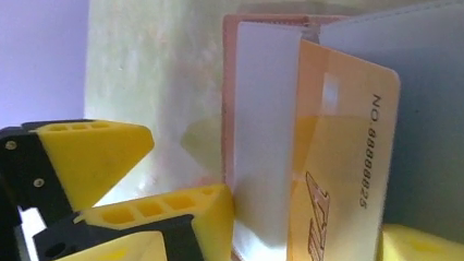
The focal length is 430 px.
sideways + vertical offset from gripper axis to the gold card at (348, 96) right: 18 millimetres and up: 28 millimetres
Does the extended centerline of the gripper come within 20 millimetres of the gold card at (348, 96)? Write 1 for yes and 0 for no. 0
